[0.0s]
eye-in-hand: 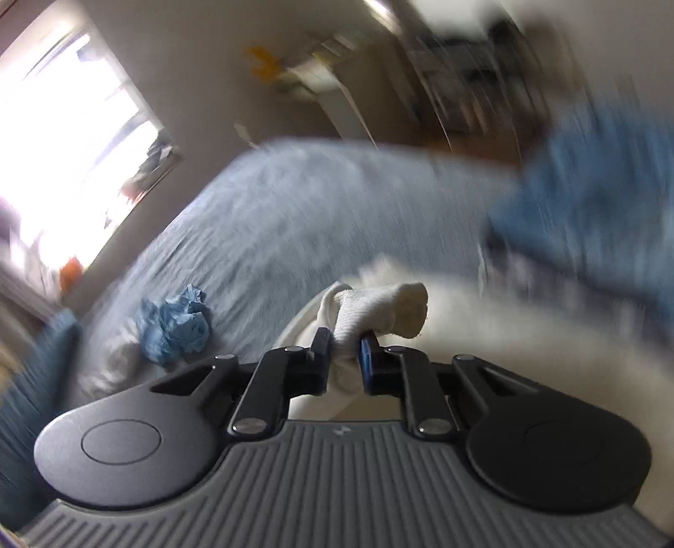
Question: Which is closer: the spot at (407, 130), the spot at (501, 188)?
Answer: the spot at (501, 188)

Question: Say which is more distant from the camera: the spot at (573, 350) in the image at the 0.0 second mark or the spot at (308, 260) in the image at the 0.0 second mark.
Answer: the spot at (308, 260) in the image at the 0.0 second mark

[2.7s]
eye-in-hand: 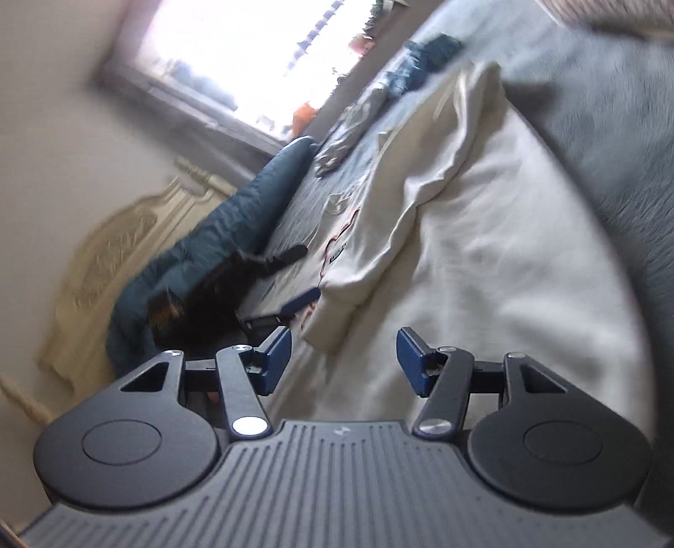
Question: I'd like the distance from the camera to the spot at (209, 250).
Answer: about 42.3 inches

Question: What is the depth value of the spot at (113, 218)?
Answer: about 54.4 inches

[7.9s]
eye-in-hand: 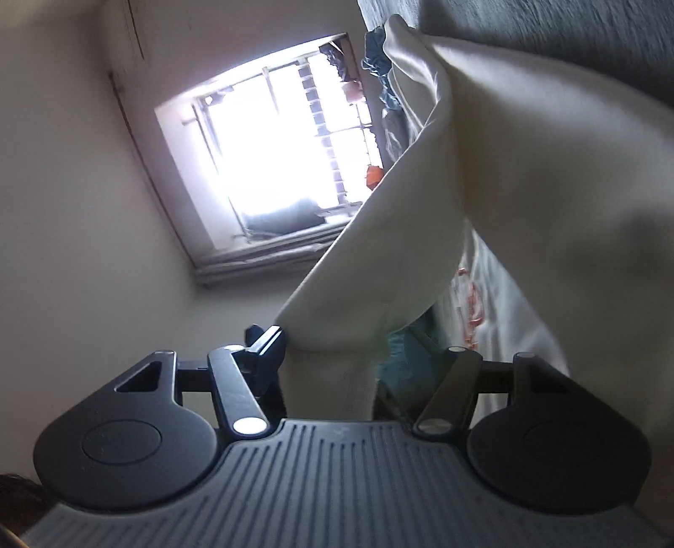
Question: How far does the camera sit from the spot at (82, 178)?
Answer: about 65.4 inches

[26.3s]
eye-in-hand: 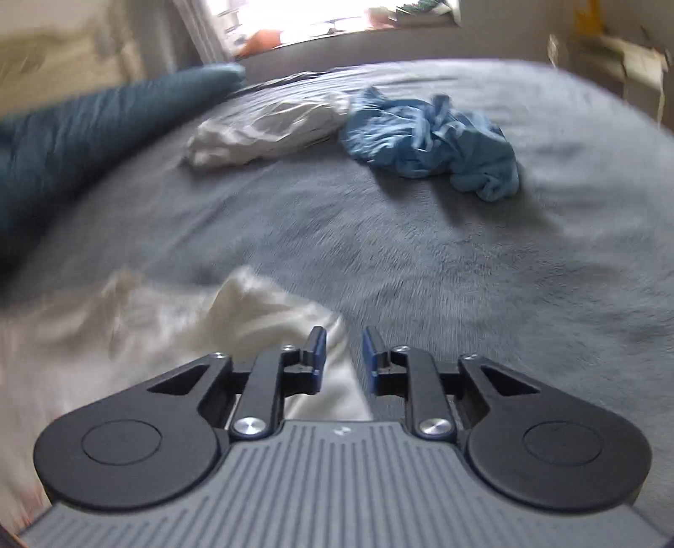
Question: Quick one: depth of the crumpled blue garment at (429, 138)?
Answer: about 11.8 inches

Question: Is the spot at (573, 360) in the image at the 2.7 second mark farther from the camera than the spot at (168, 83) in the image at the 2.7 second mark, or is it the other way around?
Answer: the spot at (168, 83) in the image at the 2.7 second mark

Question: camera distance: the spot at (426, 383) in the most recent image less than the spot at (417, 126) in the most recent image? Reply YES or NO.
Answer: YES

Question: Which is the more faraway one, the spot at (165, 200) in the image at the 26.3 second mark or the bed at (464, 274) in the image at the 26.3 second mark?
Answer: the spot at (165, 200) in the image at the 26.3 second mark

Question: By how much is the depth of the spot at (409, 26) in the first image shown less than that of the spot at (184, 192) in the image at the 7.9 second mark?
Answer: 52.8 inches

